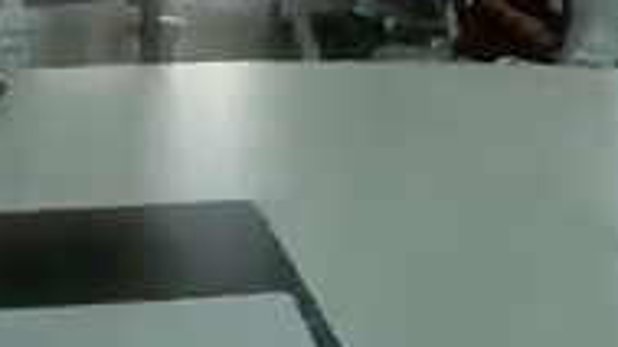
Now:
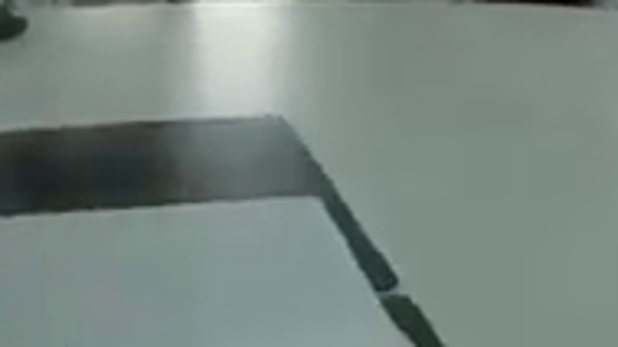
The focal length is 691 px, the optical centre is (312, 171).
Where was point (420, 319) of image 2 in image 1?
out of view
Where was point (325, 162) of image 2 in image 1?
[295, 254]
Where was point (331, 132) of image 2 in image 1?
[301, 216]
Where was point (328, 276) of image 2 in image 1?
out of view
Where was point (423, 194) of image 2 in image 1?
[388, 286]
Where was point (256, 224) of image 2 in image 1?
[228, 320]
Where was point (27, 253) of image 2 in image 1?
out of view
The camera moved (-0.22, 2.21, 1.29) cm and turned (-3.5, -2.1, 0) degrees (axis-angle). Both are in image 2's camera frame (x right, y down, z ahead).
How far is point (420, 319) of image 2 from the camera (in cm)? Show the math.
In image 1: out of view, so can't triangulate
Estimated depth ≈ 19.9 cm
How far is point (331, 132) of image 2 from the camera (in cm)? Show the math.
In image 1: (301, 216)
Lens distortion: small
Corrected for the turn = (301, 216) rotated by (3.5, 2.1, 0) degrees = (326, 174)
Parallax in y = 174 - 132 = 42 px
Pixels from centre = 174 - 171 = 3 px
Depth = (focal length × move down - pixels from centre × move ahead) / parallax = (691 × 2.21 - 3 × 1.29) / 42 = (1527.11 - 3.87) / 42 = 1523.24 / 42 = 36.3 cm
